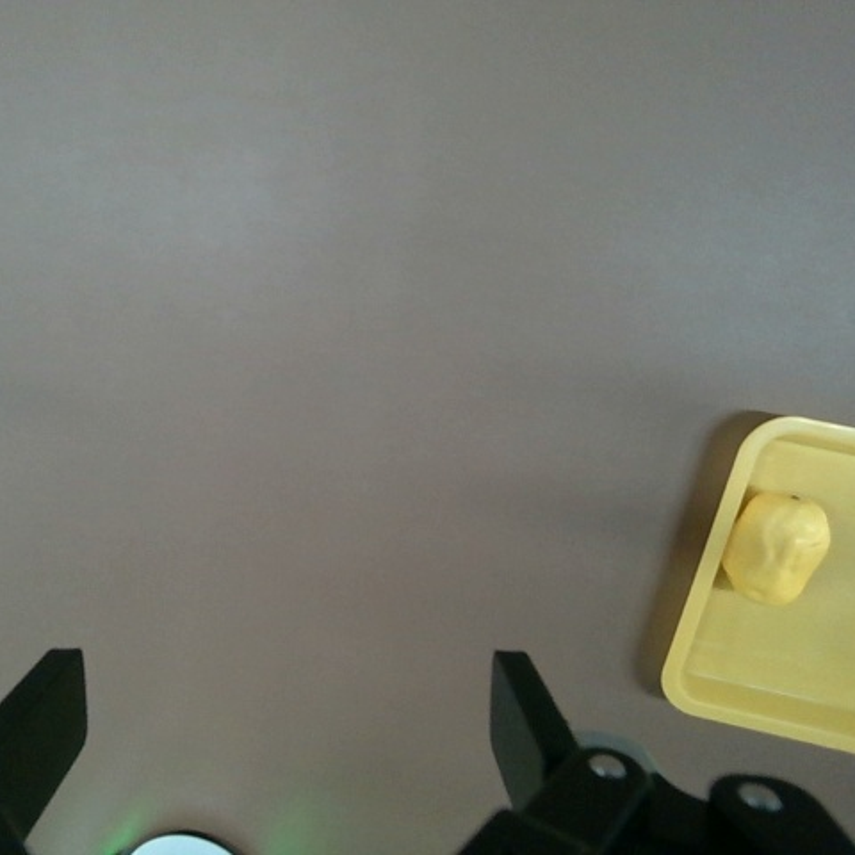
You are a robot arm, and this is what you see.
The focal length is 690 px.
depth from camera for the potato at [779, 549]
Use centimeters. 51.8
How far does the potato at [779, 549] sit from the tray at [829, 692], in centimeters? 16.1
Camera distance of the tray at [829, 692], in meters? 0.575
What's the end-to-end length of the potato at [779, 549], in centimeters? 8.6
